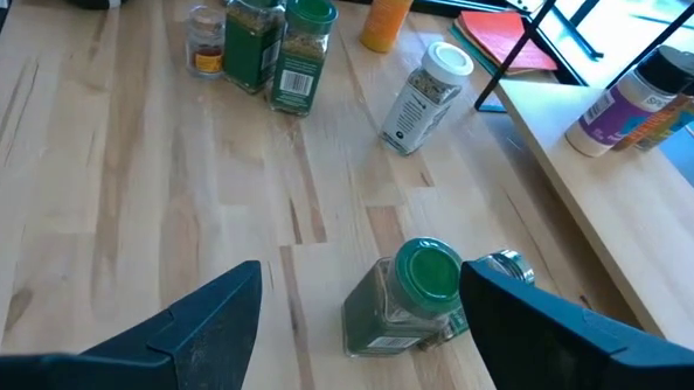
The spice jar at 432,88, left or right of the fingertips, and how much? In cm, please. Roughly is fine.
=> Right 8 cm
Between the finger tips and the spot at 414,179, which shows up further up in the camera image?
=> The spot at 414,179
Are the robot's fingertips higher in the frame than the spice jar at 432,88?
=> Nope
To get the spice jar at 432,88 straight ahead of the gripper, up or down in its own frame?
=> Up
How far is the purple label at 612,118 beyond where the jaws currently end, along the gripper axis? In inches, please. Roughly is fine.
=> ~12 in
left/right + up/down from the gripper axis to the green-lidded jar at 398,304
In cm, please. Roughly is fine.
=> Right 3 cm, down 6 cm
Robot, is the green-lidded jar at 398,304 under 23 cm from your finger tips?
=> Yep
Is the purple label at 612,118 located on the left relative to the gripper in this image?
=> Nope
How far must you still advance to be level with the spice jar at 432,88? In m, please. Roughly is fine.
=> ~0.27 m
